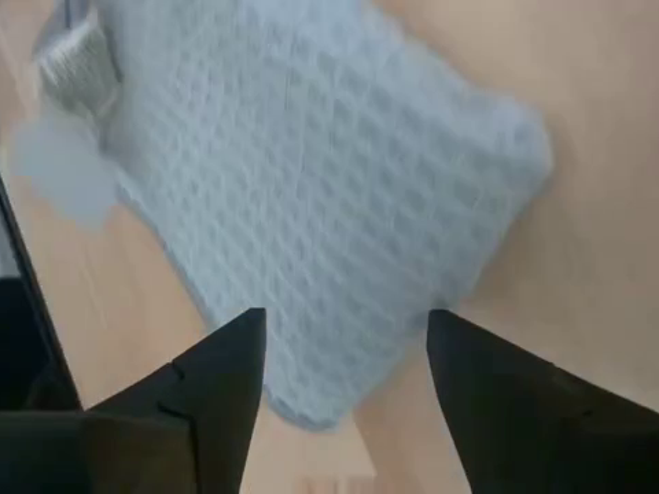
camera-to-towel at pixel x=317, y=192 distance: 14.0 centimeters.
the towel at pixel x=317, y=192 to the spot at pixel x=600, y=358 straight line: 8.8 centimeters.
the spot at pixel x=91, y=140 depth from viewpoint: 21.1 centimeters.
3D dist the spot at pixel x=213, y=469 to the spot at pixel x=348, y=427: 9.8 centimeters.
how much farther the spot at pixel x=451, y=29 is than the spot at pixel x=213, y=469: 5.1 centimeters.
